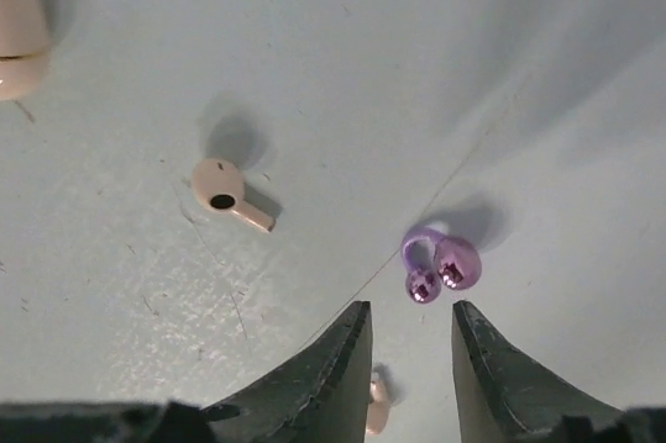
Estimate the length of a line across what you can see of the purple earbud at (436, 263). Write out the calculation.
Real span ≈ 2.6 cm
Endpoints: (405, 267), (480, 258)
Span in pixels = √((480 - 405)² + (267 - 258)²) = 76 px
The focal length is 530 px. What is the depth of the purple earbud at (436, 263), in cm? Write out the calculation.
Depth = focal length × real span / span in pixels = 530 × 2.6 / 76 = 18.1 cm
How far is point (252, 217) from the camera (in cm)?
17.4
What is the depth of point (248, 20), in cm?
14.2
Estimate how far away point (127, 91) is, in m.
0.154
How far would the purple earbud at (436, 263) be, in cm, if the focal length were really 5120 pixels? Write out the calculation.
Depth = focal length × real span / span in pixels = 5120 × 2.6 / 76 = 175.2 cm
